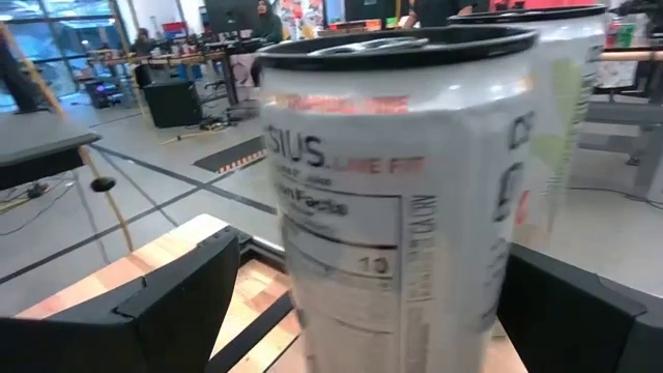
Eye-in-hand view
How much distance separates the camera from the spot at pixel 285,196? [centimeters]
6.6 cm
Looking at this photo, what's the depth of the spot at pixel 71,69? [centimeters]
485.6 cm
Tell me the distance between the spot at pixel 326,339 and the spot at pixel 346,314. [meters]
0.012 m
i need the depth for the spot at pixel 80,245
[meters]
2.110 m
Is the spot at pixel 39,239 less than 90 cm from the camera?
no
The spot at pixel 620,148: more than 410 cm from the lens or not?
no
